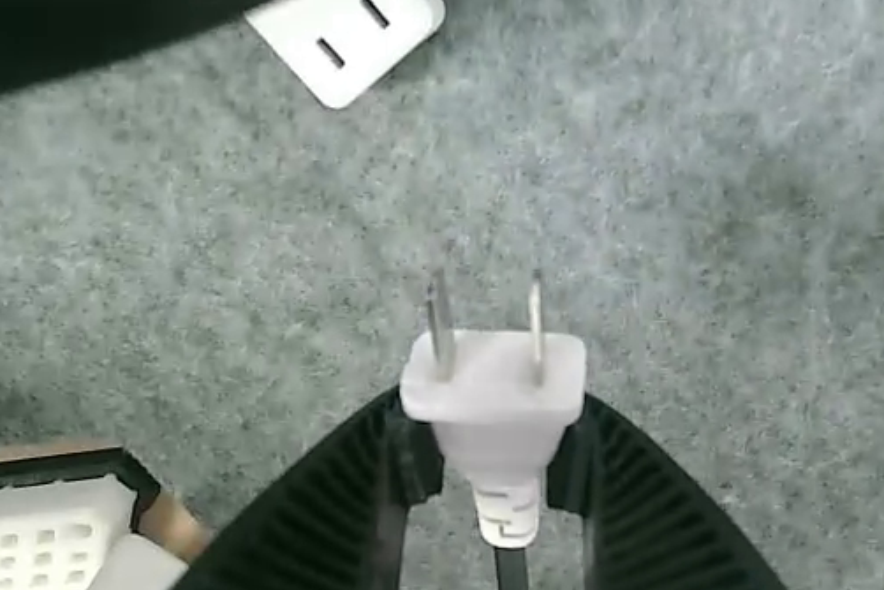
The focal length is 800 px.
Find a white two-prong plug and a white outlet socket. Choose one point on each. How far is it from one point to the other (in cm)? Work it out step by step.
White two-prong plug: pixel (492, 374), depth ~ 12.1 cm
White outlet socket: pixel (342, 30), depth ~ 16.8 cm
Offset in the image plane ~ 7.4 cm
Depth offset = 16.8 - 12.1 = 4.7 cm
Straight-line distance = sqrt(offset in the image plane**2 + depth offset**2) = sqrt(7.4**2 + 4.7**2) = 8.8 cm
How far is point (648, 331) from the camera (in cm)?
20.9
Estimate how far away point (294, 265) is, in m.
0.203
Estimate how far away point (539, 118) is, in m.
0.185
